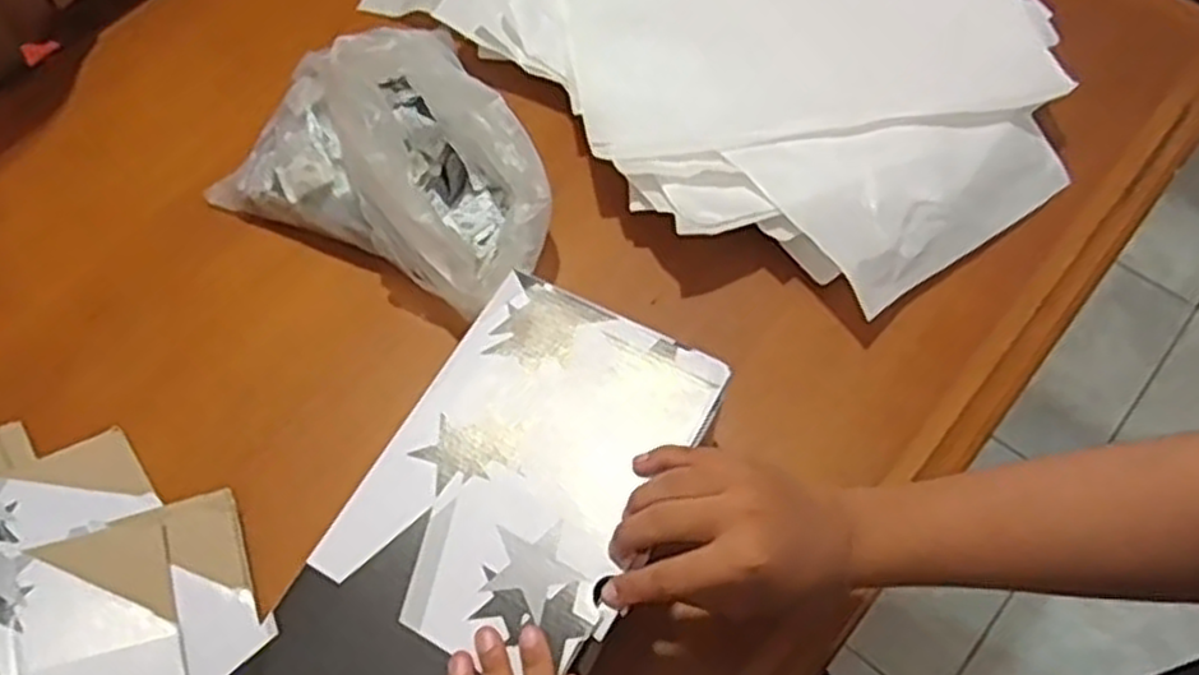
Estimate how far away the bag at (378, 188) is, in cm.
62.7
